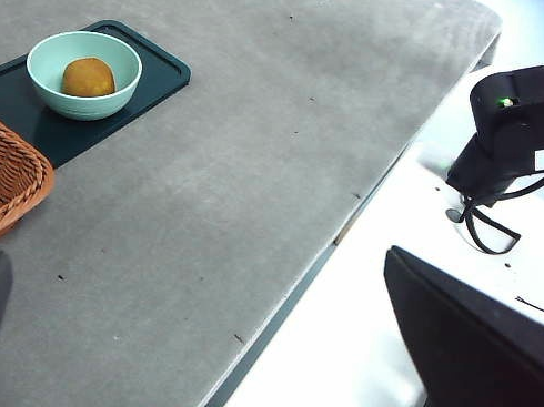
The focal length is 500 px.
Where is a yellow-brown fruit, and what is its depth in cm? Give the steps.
Position in the image: (89, 77)
Opposite edges: (63, 77), (113, 77)
Size in pixels = 113 - 63 = 50 px
Real size ≈ 5.3 cm
Distance = focal length · real size / size in pixels = 500 · 5.3 / 50 = 53.0 cm
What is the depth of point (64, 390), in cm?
36.9
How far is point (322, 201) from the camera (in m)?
0.537
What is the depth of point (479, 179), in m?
0.544
